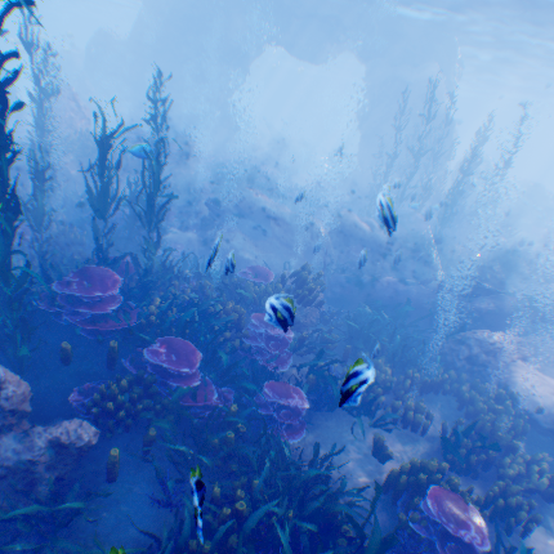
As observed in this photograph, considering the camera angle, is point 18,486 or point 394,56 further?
point 394,56

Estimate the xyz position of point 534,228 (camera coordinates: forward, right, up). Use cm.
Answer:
(3260, 2006, 361)

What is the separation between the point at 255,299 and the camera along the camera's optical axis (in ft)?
37.1

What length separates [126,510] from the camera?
5.92 m

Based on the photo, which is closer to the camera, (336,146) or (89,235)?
(89,235)

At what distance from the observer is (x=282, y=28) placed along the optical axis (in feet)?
104

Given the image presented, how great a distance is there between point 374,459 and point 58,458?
562cm

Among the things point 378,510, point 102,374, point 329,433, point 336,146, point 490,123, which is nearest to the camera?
point 378,510

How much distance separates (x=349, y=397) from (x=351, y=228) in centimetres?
1649

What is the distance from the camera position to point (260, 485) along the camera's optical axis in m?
6.36

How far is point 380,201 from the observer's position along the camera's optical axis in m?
6.39

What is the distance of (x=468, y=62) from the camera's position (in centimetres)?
3956

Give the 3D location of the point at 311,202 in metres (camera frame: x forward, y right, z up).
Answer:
(30.04, 2.46, 5.16)

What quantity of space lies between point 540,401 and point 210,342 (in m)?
8.27

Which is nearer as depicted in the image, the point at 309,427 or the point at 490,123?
the point at 309,427

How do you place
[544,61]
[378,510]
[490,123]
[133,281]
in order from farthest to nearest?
[544,61] > [490,123] > [133,281] > [378,510]

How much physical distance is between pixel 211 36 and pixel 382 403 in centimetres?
3237

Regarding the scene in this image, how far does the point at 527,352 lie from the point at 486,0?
20.0 metres

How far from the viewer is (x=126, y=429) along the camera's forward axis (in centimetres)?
707

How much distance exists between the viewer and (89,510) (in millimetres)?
5762

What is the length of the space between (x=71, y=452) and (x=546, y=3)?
1070 inches

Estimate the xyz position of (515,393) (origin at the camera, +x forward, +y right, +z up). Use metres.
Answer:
(10.38, 6.13, -3.03)

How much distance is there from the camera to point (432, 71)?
3021 centimetres
